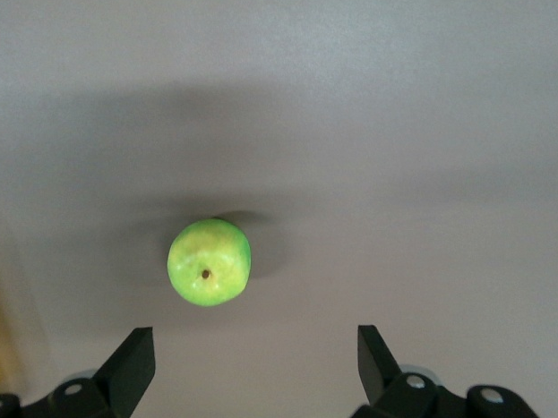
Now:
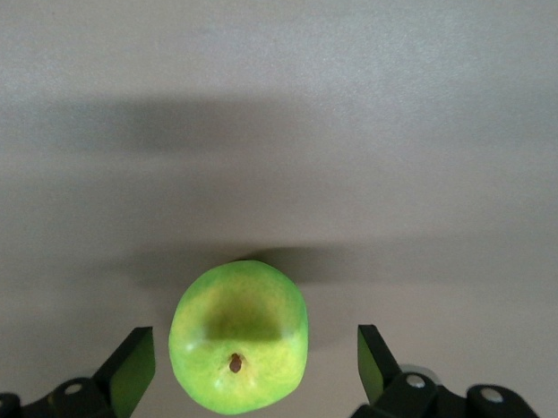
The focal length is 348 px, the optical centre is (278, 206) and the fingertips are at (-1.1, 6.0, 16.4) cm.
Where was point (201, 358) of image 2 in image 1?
[185, 272]
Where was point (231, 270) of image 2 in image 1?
[201, 224]
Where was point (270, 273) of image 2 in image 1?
[224, 224]
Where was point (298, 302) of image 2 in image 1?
[241, 240]
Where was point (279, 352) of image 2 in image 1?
[228, 265]
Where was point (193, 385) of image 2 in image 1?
[181, 287]
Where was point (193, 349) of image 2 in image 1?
[181, 268]
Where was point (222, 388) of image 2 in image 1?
[198, 289]
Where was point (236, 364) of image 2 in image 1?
[205, 274]
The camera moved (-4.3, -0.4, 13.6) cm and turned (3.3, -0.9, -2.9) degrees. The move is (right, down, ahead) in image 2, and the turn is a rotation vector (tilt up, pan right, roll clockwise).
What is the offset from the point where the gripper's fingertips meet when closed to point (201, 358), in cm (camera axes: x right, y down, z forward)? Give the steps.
In image 1: (185, 272)
Lens distortion: small
Without the rotation = (185, 272) rotated by (-3.3, 0.9, 2.9) degrees = (186, 288)
Shift in y = 288 − 358 = -70 px
Pixels from centre = 288 − 206 = 82 px
Depth = (focal length × move down − pixels from centre × move ahead) ÷ shift = (348 × (-0.4) − 82 × 13.6) ÷ (-70) = (-139.2 − 1115.2) ÷ (-70) = -1254.4 ÷ (-70) = 17.9 cm
Right of the camera = (x − centre x) × depth ÷ focal length = (201 − 278) × 17.9 ÷ 348 = -4.0 cm
Down from the camera = (y − centre y) × depth ÷ focal length = (358 − 206) × 17.9 ÷ 348 = 7.8 cm
Offset = (right, down, depth) − fingertips = (-4.0, 7.8, 17.9) − (-1.1, 6.0, 16.4) = (-2.9, 1.8, 1.5) cm
Would the fingertips close on that exact spot? no
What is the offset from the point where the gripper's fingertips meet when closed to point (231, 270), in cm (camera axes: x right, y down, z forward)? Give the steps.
In image 1: (201, 224)
Lens distortion: small
Without the rotation = (201, 224) rotated by (-3.3, 0.9, 2.9) degrees = (205, 240)
Shift in y = 240 − 270 = -30 px
Pixels from centre = 240 − 206 = 34 px
Depth = (focal length × move down − pixels from centre × move ahead) ÷ shift = (348 × (-0.4) − 34 × 13.6) ÷ (-30) = (-139.2 − 462.4) ÷ (-30) = -601.6 ÷ (-30) = 20.1 cm
Right of the camera = (x − centre x) × depth ÷ focal length = (231 − 278) × 20.1 ÷ 348 = -2.7 cm
Down from the camera = (y − centre y) × depth ÷ focal length = (270 − 206) × 20.1 ÷ 348 = 3.7 cm
Offset = (right, down, depth) − fingertips = (-2.7, 3.7, 20.1) − (-1.1, 6.0, 16.4) = (-1.6, -2.3, 3.7) cm
Would the fingertips close on that exact spot? no
